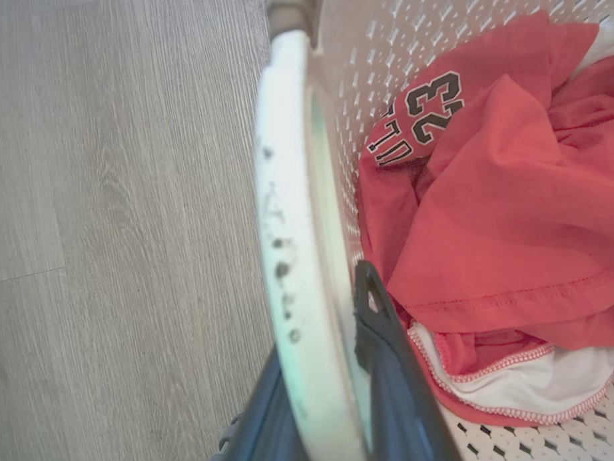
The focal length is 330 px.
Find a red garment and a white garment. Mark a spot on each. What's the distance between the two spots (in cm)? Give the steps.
Red garment: pixel (577, 232), depth ≈ 13.3 cm
White garment: pixel (547, 387), depth ≈ 15.6 cm
Gap across the image ≈ 7.7 cm
Depth gap = 15.6 - 13.3 = 2.3 cm
Total distance = √(gap across the image² + depth gap²) = √(7.7² + 2.3²) = 8.0 cm
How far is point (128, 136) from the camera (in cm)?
37.4
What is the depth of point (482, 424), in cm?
15.5
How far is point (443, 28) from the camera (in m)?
0.155
